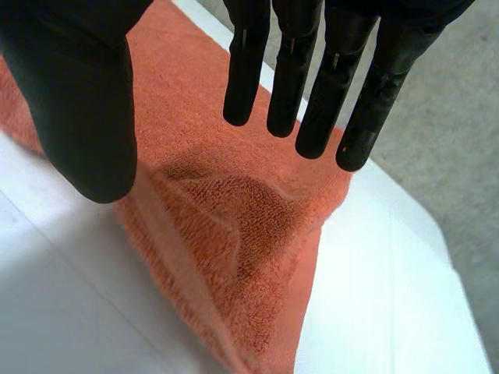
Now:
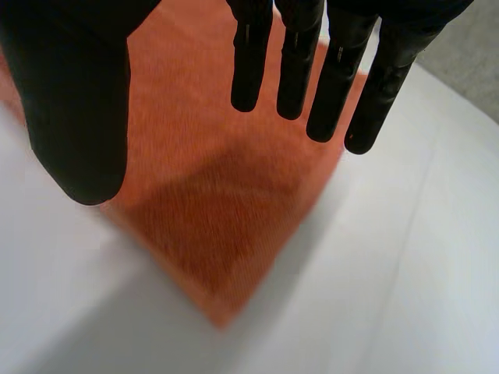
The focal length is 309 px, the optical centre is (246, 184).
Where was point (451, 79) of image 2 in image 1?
[389, 166]
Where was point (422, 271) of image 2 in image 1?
out of view
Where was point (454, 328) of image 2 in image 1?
out of view
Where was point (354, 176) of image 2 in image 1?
[312, 349]
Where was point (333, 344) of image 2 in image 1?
out of view
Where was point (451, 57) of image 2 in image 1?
[389, 145]
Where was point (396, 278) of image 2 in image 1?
out of view
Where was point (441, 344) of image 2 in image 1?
out of view
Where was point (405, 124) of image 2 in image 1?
[360, 234]
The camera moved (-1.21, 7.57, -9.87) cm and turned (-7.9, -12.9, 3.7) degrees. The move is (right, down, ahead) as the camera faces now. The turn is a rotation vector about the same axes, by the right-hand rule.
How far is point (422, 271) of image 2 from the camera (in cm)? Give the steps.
Match in image 1: out of view, so can't triangulate
Estimated depth ≈ 23.7 cm
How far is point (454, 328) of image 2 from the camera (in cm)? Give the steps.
Match in image 1: out of view, so can't triangulate
Estimated depth ≈ 21.8 cm
